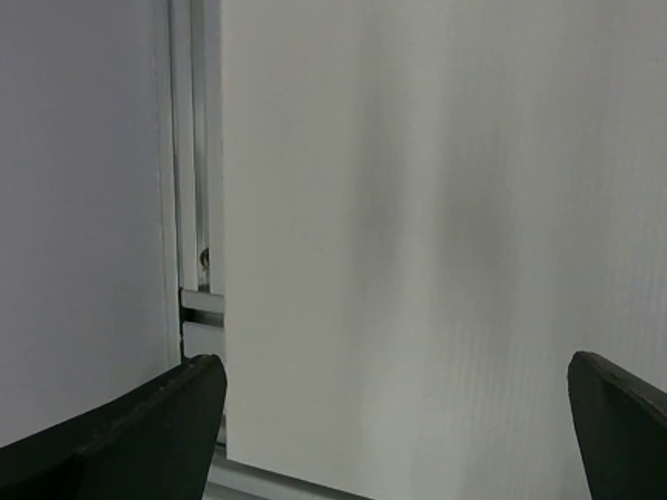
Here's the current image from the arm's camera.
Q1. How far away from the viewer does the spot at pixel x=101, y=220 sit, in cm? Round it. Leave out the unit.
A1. 34

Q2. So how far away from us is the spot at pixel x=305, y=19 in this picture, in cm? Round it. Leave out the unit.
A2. 26

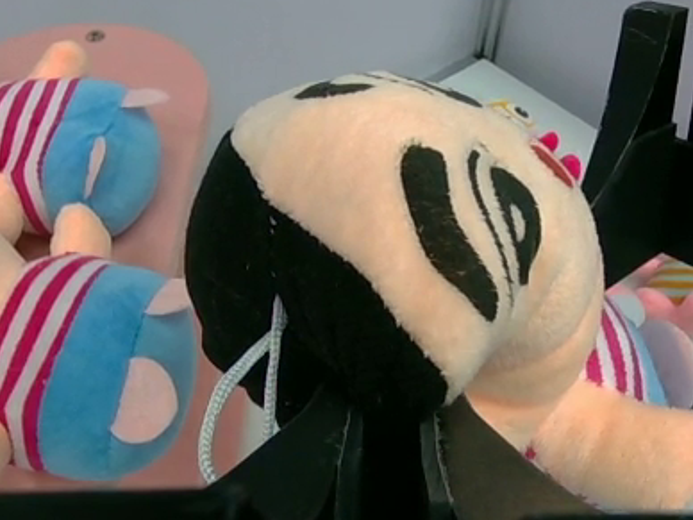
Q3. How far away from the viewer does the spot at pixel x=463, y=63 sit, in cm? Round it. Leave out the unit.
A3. 113

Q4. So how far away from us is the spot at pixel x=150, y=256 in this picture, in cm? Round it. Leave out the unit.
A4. 38

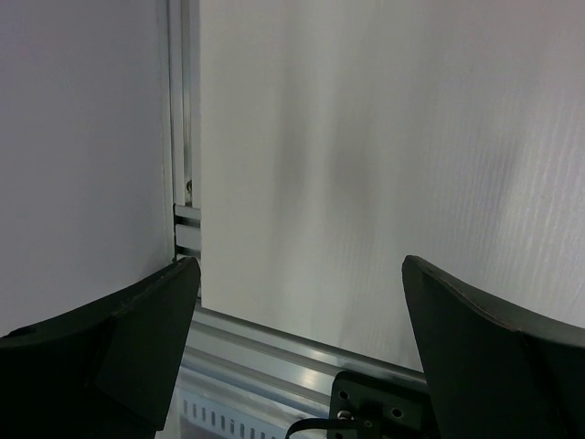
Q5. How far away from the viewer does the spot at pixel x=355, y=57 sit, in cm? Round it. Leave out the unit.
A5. 22

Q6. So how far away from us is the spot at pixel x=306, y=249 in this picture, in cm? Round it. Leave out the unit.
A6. 26

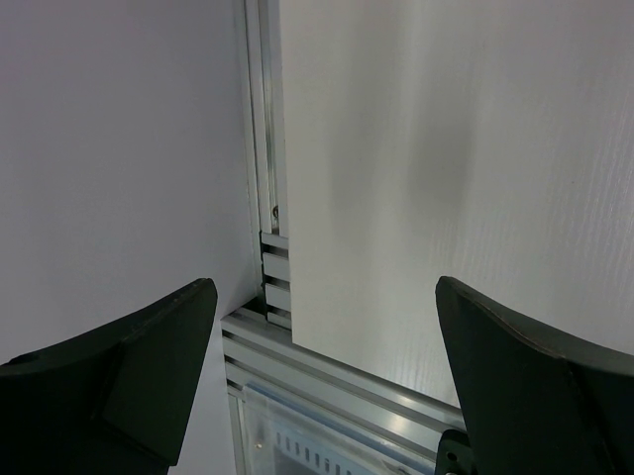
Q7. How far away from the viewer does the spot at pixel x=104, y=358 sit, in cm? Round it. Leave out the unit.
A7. 8

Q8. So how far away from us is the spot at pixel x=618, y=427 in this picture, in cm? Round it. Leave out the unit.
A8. 6

